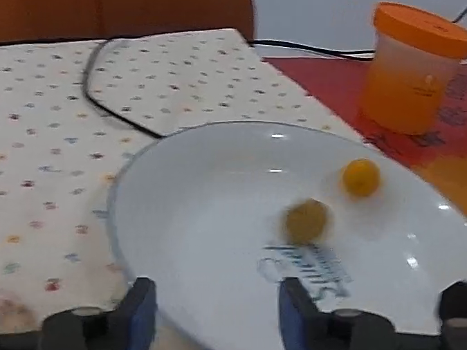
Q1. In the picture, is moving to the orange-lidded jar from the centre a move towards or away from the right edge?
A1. towards

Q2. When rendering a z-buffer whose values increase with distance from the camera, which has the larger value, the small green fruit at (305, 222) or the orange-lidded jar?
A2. the orange-lidded jar

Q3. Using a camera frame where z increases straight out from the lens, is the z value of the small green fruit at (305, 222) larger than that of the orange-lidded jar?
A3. no

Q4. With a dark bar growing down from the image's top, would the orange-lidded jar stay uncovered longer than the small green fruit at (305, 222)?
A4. no

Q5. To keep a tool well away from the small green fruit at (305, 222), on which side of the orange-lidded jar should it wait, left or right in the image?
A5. right

